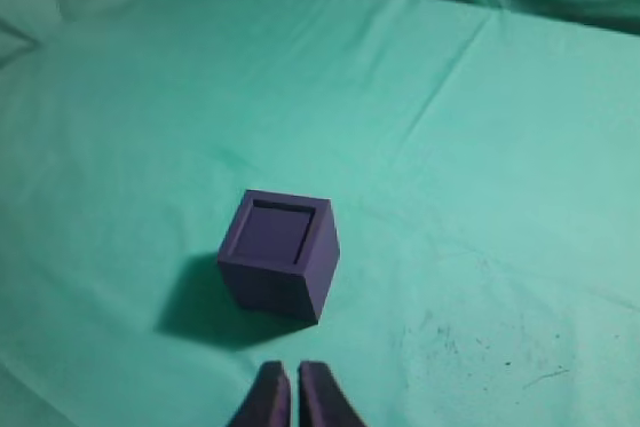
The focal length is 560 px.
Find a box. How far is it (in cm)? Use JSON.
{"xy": [274, 285], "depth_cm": 47.8}
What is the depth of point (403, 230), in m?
0.558
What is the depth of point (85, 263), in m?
0.612
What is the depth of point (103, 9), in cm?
93.4
